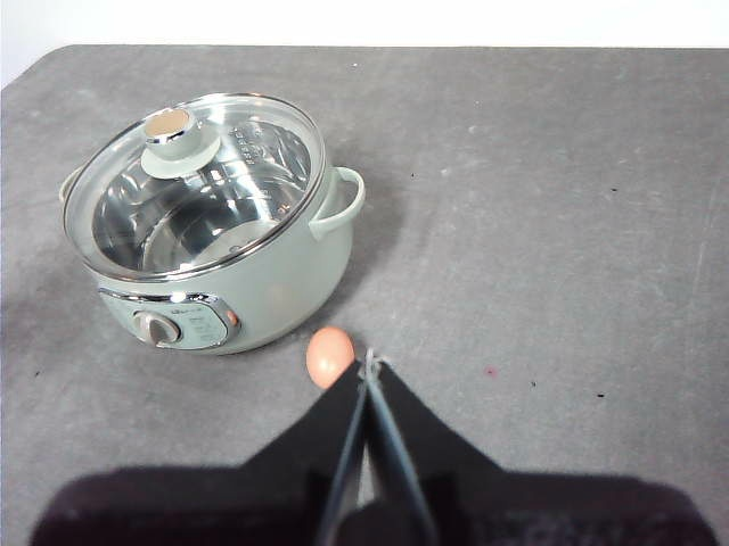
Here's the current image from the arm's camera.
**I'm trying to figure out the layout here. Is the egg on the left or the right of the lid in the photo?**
right

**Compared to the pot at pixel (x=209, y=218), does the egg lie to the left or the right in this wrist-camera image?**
right

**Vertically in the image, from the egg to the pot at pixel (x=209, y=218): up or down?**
up

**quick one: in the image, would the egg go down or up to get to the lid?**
up

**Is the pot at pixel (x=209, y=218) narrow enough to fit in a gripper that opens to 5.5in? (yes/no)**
no

